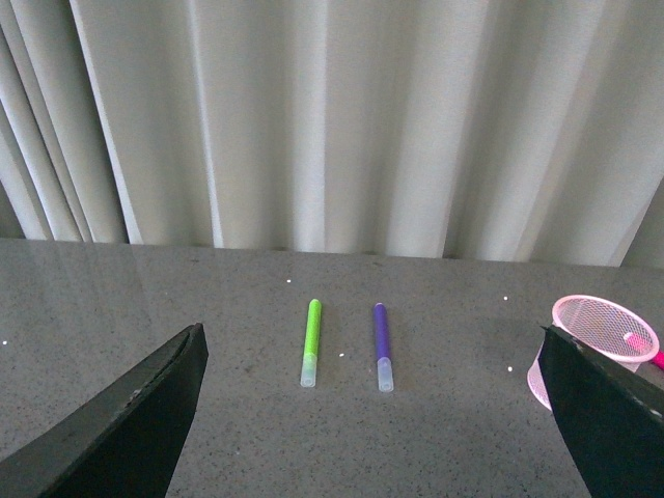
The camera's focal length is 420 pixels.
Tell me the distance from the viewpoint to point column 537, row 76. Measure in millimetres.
535

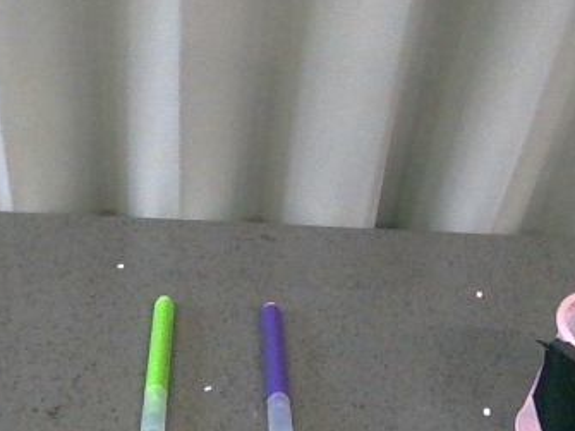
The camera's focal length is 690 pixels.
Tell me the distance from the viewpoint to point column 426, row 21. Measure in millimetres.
609

